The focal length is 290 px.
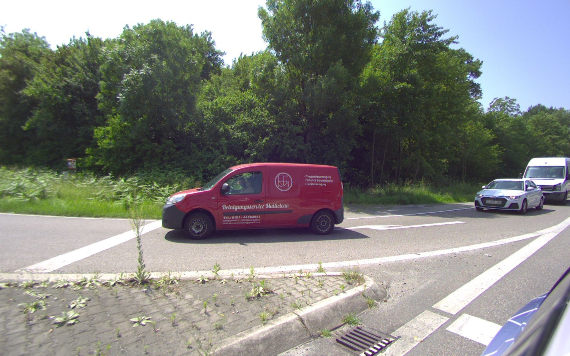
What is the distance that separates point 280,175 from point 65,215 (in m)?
7.54

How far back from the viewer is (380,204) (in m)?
14.9

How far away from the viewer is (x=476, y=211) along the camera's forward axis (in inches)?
485

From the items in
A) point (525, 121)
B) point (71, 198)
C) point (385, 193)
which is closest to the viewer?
point (71, 198)

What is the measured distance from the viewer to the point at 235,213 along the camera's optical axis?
684 centimetres

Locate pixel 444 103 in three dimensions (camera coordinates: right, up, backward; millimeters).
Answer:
(16040, 6682, -29008)

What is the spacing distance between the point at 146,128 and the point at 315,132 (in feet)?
30.9

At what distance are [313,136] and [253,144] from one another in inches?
163

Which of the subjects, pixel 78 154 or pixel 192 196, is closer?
pixel 192 196

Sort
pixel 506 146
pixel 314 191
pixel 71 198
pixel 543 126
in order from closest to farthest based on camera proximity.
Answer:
pixel 314 191 < pixel 71 198 < pixel 506 146 < pixel 543 126

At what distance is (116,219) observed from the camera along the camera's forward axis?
913cm

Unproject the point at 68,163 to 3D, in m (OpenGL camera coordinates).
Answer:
(-12.43, 0.64, -17.23)

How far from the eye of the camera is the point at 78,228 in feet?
25.1

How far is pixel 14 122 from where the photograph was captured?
21955mm

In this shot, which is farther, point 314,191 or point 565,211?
point 565,211

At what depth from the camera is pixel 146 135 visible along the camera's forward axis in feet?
50.3

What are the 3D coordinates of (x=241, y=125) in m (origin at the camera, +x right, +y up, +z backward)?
(-2.44, 2.86, -17.92)

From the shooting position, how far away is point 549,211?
41.0ft

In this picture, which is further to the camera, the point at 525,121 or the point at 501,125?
the point at 525,121

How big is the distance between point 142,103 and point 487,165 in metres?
44.3

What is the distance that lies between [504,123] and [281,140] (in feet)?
155

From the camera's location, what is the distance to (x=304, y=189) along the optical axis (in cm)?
733

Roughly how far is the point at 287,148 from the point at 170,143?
22.4 feet
